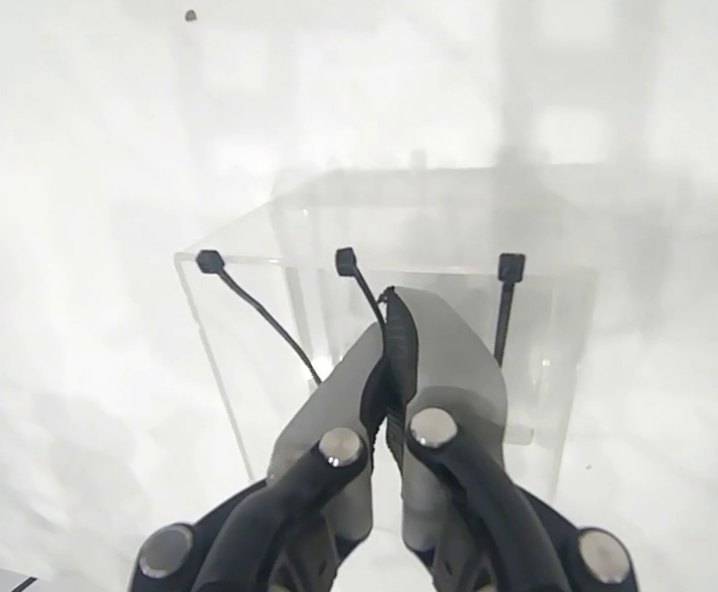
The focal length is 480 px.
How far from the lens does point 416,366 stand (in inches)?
3.88

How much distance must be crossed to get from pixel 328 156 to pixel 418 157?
25 millimetres

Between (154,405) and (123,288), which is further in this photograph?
(154,405)

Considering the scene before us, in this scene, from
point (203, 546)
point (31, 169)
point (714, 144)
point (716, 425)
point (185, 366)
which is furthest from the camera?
point (185, 366)

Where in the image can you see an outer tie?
(210, 261)

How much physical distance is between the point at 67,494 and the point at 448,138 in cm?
31.2

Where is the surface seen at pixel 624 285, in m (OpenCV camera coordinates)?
(0.073, -0.003, 0.119)

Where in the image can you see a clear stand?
(213,342)

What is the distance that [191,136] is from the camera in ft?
0.450

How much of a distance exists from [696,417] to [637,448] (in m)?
0.021

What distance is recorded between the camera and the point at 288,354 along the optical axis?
16.9 centimetres

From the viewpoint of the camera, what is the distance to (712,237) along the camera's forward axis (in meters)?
0.107

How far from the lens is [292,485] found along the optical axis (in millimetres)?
79

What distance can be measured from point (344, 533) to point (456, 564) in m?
0.022

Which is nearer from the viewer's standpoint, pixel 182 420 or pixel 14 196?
pixel 14 196

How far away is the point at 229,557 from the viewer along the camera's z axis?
2.64 inches

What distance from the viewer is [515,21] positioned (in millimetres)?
99

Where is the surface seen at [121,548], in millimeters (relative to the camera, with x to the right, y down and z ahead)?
(-158, 171, 305)

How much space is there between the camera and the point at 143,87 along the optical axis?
134 mm
